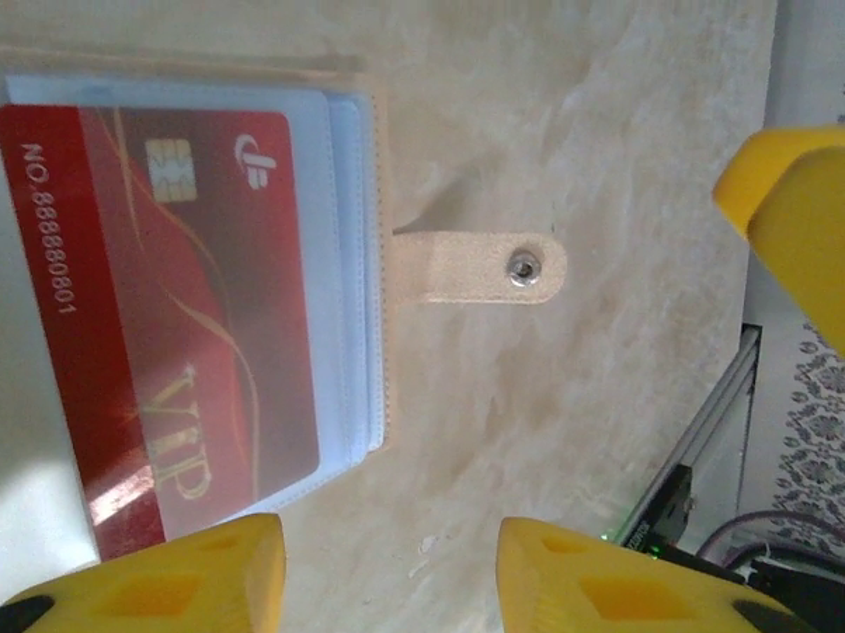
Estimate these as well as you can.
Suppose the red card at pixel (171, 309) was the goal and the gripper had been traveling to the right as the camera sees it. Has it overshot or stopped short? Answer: Overshot
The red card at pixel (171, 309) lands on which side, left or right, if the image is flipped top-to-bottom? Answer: Left
